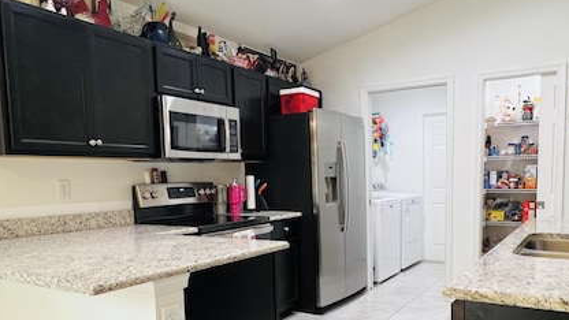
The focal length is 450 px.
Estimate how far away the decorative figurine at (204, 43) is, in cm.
342.2
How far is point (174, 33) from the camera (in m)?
3.104
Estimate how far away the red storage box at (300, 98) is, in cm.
406.6
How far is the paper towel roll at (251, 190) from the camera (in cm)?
391.6
